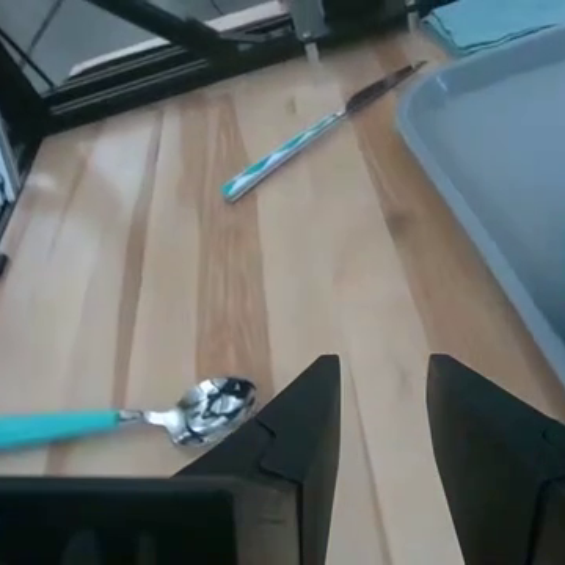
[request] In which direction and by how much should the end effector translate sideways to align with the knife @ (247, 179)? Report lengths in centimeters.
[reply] 8.0 cm to the left.
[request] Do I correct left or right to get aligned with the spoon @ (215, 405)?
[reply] Left.
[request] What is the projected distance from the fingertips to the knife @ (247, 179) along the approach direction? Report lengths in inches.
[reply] Roughly 12.3 in.
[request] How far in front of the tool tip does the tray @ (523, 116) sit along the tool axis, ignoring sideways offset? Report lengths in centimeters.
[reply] Roughly 30.7 cm.
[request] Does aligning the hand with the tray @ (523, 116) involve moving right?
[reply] Yes.
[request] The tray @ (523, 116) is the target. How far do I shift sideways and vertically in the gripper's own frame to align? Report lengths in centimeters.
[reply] 13.0 cm to the right, 4.1 cm up.
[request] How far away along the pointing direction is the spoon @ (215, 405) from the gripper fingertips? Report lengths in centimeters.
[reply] Roughly 12.8 cm.
